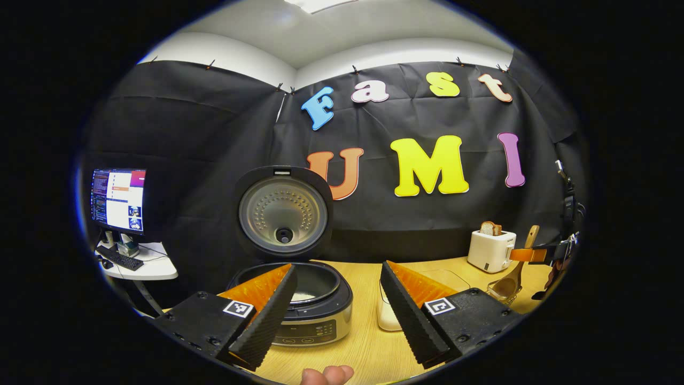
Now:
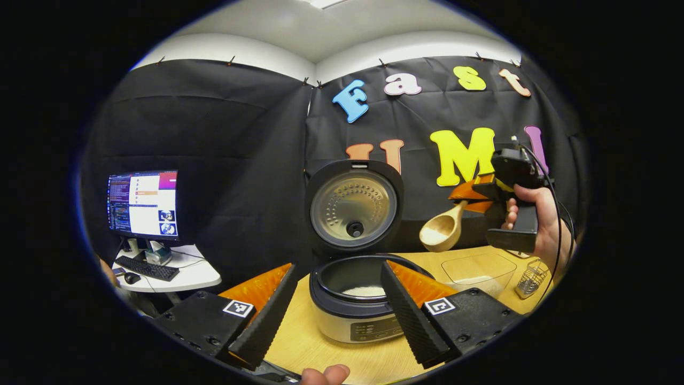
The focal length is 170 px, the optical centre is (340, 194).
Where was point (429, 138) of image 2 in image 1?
[389, 147]
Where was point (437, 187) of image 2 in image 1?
[395, 198]
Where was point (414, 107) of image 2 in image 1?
[378, 114]
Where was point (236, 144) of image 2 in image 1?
[204, 147]
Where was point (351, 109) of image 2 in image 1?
[317, 117]
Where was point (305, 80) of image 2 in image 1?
[279, 86]
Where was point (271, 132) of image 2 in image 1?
[238, 137]
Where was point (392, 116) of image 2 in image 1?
[355, 123]
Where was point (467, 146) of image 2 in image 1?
[429, 155]
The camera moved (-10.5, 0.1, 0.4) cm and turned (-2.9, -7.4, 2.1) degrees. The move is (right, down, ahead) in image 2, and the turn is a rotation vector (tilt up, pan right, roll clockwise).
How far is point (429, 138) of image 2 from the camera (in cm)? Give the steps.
Match in image 1: (389, 147)
Lens distortion: too large to triangulate
Depth ≈ 66.5 cm
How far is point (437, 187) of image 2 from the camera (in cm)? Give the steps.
Match in image 1: (395, 198)
Lens distortion: too large to triangulate
Depth ≈ 65.3 cm
